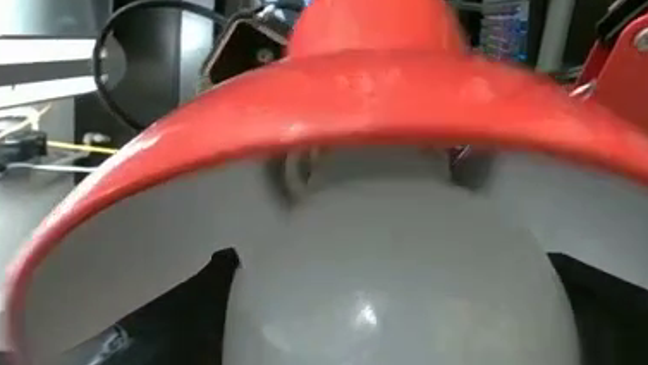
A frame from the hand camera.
what is distance of the white lightbulb @ 397,266 to the camera
Reply in plain English. -> The white lightbulb @ 397,266 lies at roughly 78 mm from the camera.
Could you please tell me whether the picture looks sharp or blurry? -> Somewhat blurry
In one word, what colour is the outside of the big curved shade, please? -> Red
Along the viewing direction, how far away is pixel 296,357? Reply in plain English. -> Pixel 296,357 has a depth from the camera of 77 mm.
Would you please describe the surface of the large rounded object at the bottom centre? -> It is smooth and plain, with a small bright reflection on it.
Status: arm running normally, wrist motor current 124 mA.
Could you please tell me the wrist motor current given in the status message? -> 124 mA
